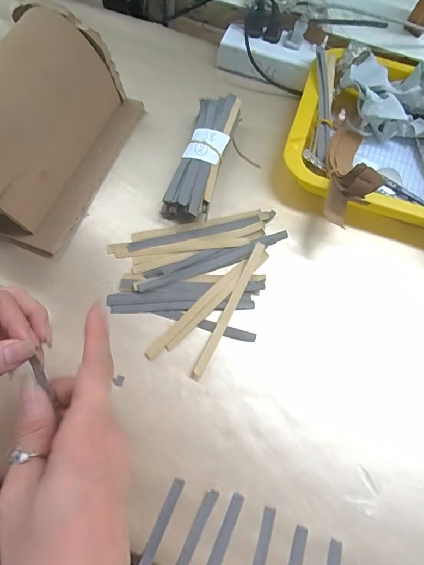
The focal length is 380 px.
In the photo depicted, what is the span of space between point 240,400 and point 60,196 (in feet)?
0.850

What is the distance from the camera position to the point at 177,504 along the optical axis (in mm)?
324

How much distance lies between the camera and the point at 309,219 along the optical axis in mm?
401

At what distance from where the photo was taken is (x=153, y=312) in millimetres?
364

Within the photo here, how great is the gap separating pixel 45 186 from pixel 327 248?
287 millimetres

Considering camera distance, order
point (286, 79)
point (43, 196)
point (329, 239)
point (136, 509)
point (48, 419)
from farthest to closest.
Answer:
point (286, 79) → point (329, 239) → point (43, 196) → point (136, 509) → point (48, 419)

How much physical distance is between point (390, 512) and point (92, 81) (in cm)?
46.2

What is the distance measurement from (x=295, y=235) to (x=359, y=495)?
0.717 ft

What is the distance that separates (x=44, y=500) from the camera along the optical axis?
7.54 inches

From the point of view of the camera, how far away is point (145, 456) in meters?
0.332

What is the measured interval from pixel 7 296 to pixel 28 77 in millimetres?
240

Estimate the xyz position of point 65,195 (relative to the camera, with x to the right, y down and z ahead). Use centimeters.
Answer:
(-15.2, -9.1, 37.8)

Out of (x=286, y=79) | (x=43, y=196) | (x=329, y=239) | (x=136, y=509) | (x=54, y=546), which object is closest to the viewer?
(x=54, y=546)

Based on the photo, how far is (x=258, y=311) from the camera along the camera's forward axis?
373mm

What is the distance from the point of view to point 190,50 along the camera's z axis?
1.506 feet

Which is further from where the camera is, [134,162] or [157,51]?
[157,51]

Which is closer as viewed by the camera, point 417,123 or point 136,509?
point 136,509

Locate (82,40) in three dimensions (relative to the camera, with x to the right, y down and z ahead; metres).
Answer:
(-0.124, -0.232, 0.331)

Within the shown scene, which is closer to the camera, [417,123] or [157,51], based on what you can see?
[417,123]

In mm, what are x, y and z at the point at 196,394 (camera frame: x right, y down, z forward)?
(-14, 93, 349)

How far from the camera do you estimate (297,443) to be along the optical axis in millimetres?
340

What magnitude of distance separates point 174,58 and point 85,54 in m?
0.148

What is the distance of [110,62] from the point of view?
36.2cm
